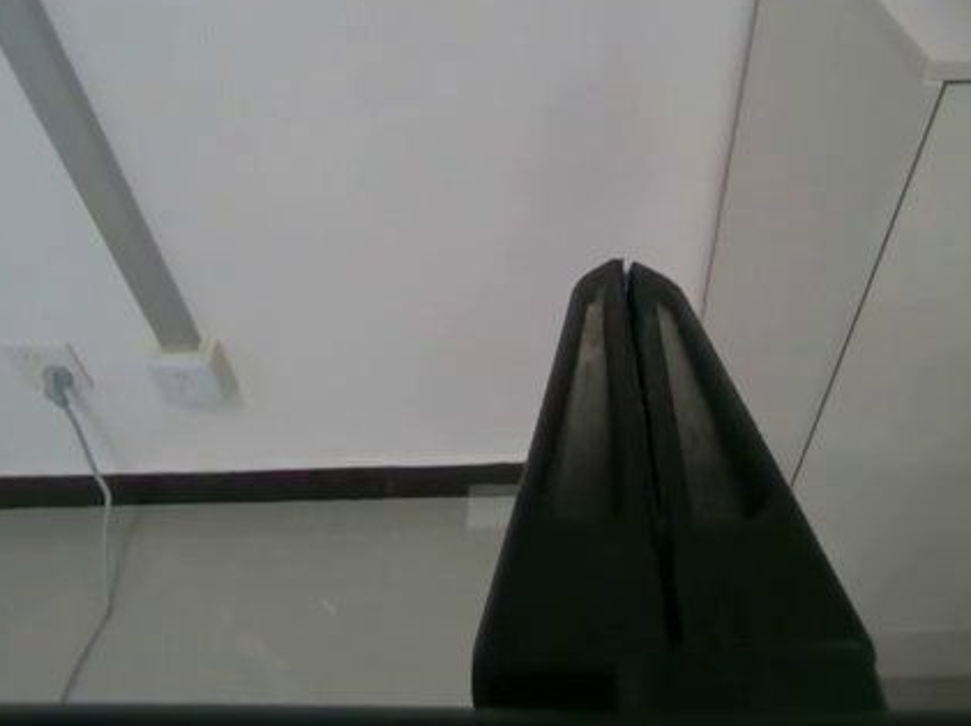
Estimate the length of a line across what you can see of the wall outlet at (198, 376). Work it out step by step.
Physical size ≈ 6.7 cm
Opposite edges: (158, 384), (229, 370)
Size in the image = √((229 - 158)² + (384 - 370)²) = 72 px
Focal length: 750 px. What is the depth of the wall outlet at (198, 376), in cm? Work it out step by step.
Distance = focal length · physical size / size in the image = 750 · 6.7 / 72 = 69.8 cm
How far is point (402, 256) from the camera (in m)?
0.666
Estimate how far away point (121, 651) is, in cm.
78.4
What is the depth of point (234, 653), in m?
0.786
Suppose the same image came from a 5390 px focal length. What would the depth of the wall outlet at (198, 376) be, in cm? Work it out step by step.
Distance = focal length · physical size / size in the image = 5390 · 6.7 / 72 = 501.6 cm
